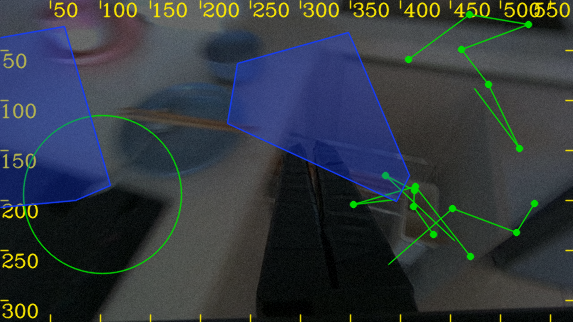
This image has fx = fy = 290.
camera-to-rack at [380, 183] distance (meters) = 0.712
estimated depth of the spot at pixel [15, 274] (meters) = 0.355
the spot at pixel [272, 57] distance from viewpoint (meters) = 0.580
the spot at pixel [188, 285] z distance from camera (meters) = 0.338
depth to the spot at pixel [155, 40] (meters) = 0.653
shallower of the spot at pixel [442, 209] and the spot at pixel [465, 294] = spot at pixel [442, 209]
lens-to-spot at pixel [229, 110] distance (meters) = 0.475
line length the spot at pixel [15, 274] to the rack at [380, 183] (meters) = 0.671
